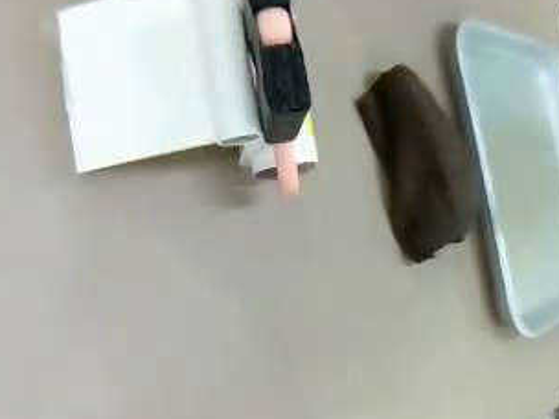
Q1. How far does the brown cloth extend at its longest?
A1. ~16.4 cm

Q2. quick check: the tray or the brown cloth closer to cam?
A2. The brown cloth

